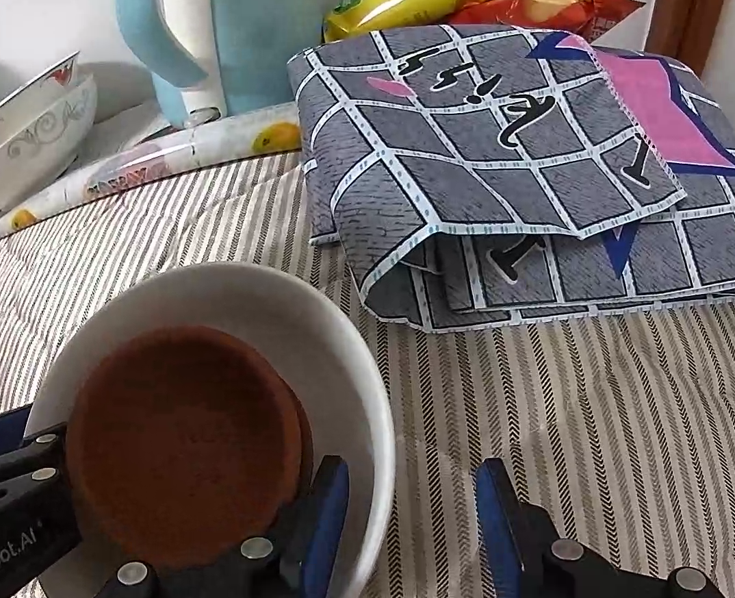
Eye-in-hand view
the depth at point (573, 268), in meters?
About 0.18 meters.
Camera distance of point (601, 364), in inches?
About 6 inches.
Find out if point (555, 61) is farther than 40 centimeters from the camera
Nope.
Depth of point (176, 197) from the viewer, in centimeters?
About 26 centimeters.
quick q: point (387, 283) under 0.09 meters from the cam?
Nope.
